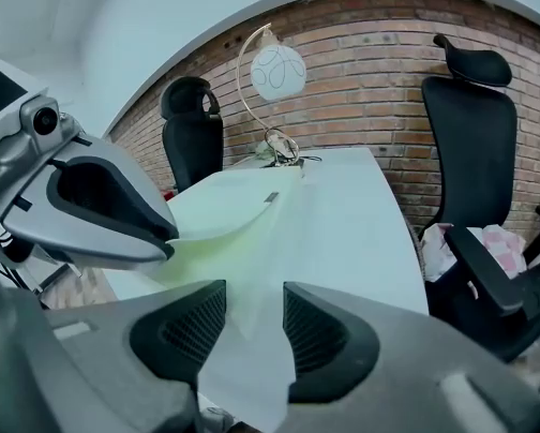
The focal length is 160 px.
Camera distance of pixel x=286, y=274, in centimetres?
18.4
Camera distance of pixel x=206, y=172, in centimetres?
66.4
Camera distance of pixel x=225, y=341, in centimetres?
12.5
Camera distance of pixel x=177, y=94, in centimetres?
43.3
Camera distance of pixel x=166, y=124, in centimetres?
37.7
